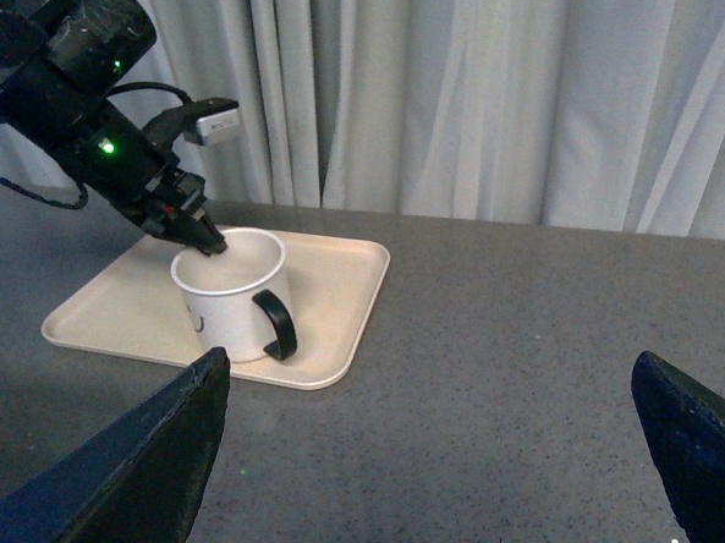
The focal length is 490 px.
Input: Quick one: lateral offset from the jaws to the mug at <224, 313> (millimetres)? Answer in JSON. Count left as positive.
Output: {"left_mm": 143}
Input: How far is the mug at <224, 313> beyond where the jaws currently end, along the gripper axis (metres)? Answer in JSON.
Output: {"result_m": 0.238}
